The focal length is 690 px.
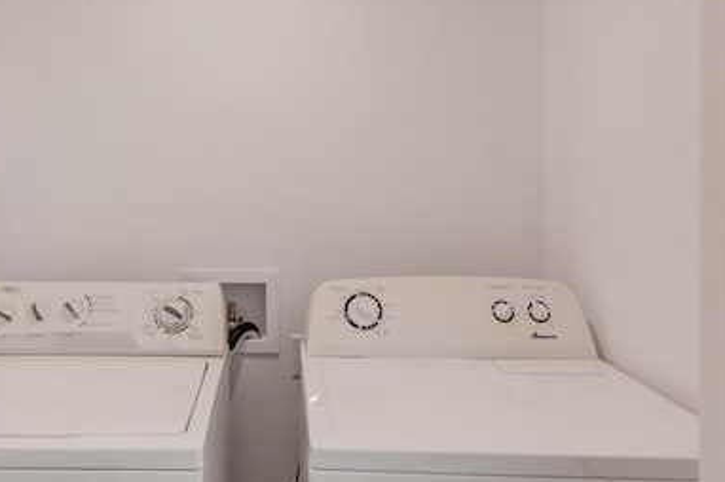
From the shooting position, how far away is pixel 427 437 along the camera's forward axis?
1.08 meters

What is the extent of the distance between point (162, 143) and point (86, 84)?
0.83ft

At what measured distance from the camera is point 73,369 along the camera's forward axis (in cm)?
141

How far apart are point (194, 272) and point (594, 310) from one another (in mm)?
973

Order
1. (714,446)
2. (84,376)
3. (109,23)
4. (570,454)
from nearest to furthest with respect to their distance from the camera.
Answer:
(714,446), (570,454), (84,376), (109,23)

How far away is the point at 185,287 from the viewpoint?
64.7 inches

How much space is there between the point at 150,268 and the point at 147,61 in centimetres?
55

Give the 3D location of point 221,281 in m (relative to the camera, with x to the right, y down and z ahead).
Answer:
(-0.37, 0.11, 1.80)

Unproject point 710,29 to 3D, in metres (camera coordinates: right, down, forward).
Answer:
(0.31, -0.19, 0.64)

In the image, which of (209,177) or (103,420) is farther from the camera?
(209,177)

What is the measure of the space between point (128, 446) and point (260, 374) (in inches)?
33.8

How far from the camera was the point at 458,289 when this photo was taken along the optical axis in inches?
67.0

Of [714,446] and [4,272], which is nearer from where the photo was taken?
[714,446]

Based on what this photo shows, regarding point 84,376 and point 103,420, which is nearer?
point 103,420

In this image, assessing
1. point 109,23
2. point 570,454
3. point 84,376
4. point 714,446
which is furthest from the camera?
point 109,23

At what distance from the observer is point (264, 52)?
5.79 feet

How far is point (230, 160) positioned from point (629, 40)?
38.0 inches

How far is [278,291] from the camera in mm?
1820

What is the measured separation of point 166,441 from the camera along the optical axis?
39.9 inches

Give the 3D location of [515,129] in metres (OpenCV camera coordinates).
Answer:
(0.40, -0.30, 1.87)

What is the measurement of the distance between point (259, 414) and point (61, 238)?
2.30 ft

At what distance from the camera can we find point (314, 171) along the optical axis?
1.81m

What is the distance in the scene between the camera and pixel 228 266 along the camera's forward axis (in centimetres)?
181
